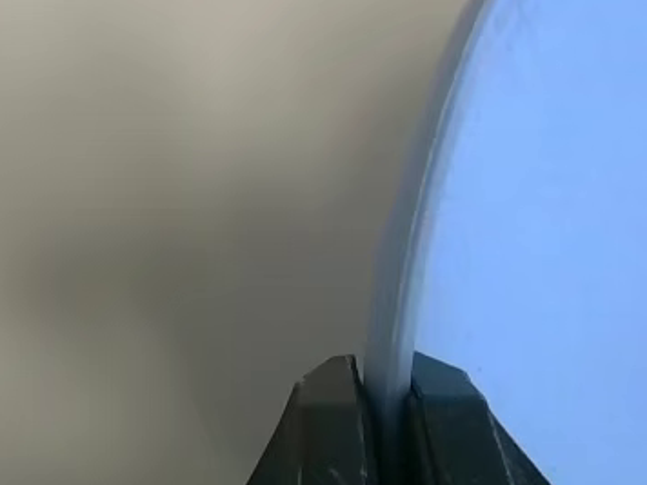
sensor-to-point (533, 389) distance (inches): 4.7
point (117, 217) camera range (inches): 5.8
point (277, 445) depth (from camera) (inches): 2.8
point (609, 447) distance from lens (inches): 5.2
lens-to-point (598, 351) distance (inches): 5.1
